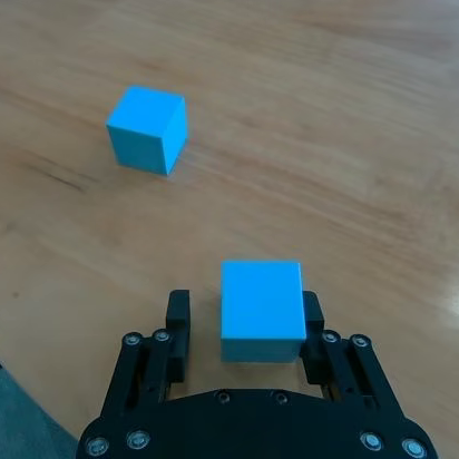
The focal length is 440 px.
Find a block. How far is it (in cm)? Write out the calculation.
Location: (262, 308)
Opposite edges: (263, 261), (263, 361)
Size in the image = 361 - 261 = 100 px
Real size ~ 3.7 cm
Depth = focal length * real size / size in the image = 440 * 3.7 / 100 = 16.3 cm
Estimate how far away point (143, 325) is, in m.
0.18
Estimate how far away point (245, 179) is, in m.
0.23
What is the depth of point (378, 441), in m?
0.10
